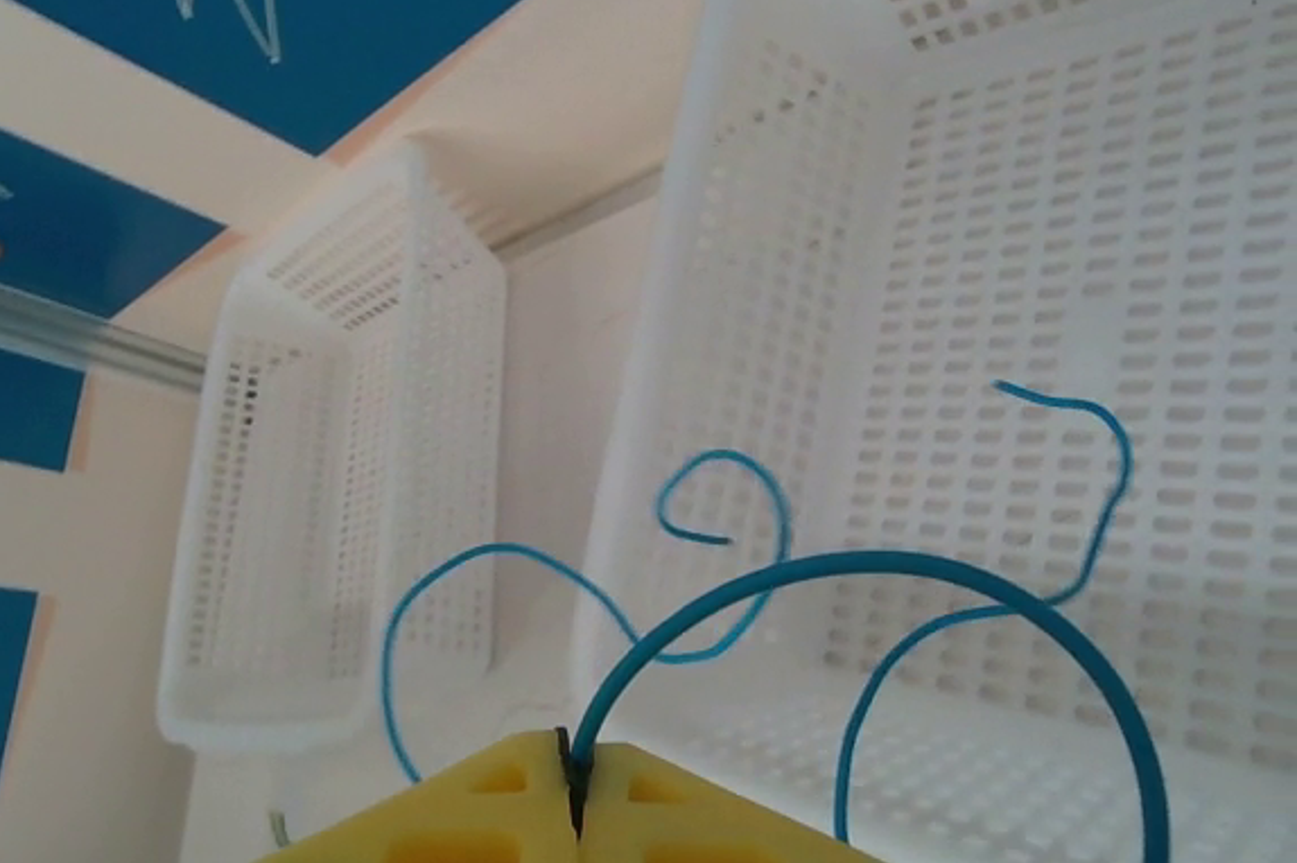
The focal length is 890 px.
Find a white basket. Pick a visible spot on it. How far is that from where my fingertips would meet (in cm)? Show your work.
Where the fingertips would meet: at (582, 787), depth ≈ 9.4 cm
White basket: at (344, 457), depth ≈ 68.1 cm
Ahead = object depth - fingertip depth = 68.1 - 9.4 = 58.7 cm
Right of the fingertips ≈ -17.4 cm
Down from the fingertips ≈ -4.3 cm
Distance = sqrt(ahead^2 + right^2 + down^2) = sqrt(58.7^2 + (-17.4)^2 + (-4.3)^2) = 61.4 cm
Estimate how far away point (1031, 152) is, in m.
0.351
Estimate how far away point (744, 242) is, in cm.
36.2
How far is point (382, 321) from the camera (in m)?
0.678
